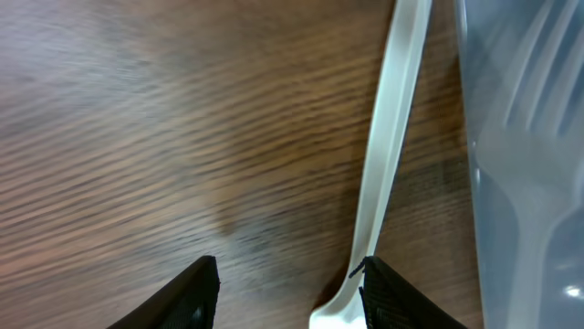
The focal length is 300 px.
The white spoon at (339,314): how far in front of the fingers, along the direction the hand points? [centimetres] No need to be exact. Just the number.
1
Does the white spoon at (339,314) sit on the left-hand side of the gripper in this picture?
No.
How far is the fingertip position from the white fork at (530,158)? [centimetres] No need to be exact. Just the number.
9
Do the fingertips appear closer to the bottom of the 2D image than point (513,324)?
No.
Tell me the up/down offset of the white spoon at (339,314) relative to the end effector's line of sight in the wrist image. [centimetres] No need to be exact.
4 down
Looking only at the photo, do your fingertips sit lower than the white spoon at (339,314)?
No.
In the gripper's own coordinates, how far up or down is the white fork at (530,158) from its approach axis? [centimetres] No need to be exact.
3 up
